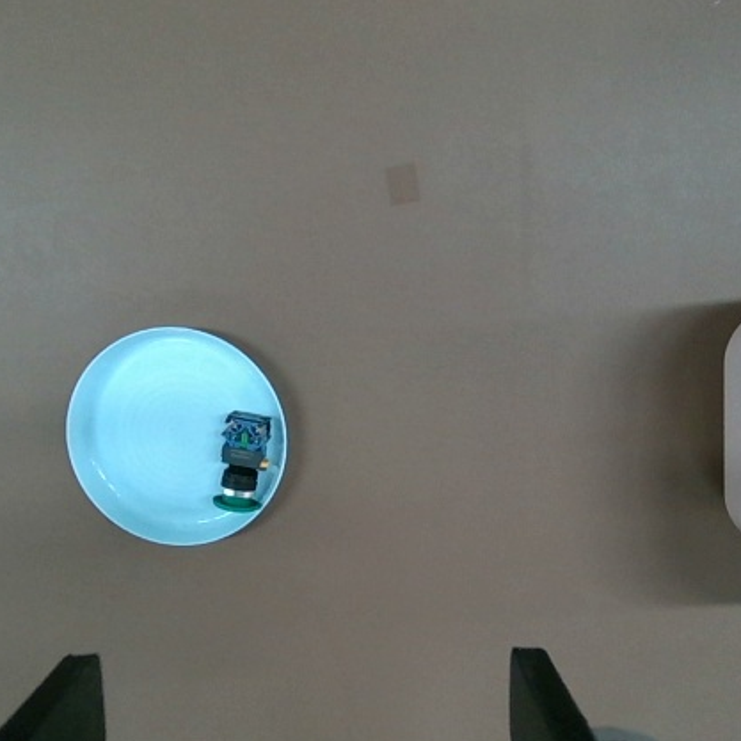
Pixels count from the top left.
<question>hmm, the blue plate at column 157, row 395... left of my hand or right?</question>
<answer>left</answer>
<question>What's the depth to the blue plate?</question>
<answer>0.575 metres</answer>
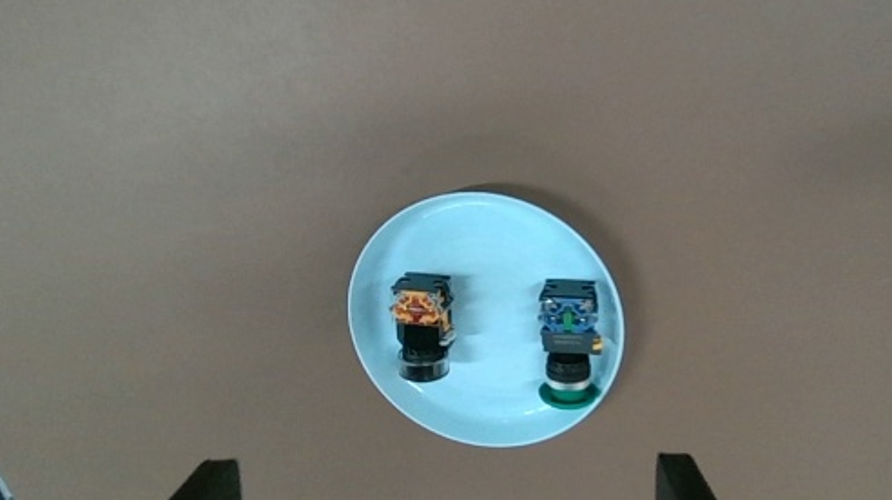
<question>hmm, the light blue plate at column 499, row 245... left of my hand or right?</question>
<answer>right</answer>
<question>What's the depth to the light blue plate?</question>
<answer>0.459 metres</answer>
